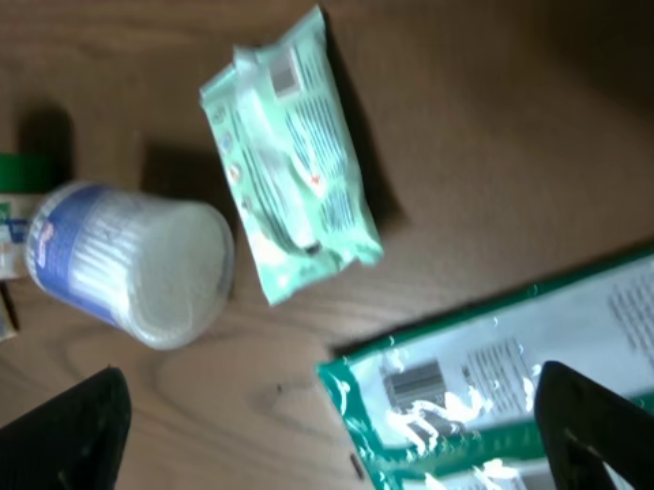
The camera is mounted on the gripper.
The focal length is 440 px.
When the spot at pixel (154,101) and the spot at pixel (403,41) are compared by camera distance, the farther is the spot at pixel (154,101).
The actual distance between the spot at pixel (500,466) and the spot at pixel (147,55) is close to 12.1 inches.
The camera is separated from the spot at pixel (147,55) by 11.0 inches.
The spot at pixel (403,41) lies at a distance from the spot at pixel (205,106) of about 4.6 inches.
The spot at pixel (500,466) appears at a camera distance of 8.2 inches.
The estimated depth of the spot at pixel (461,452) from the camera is 8.5 inches.
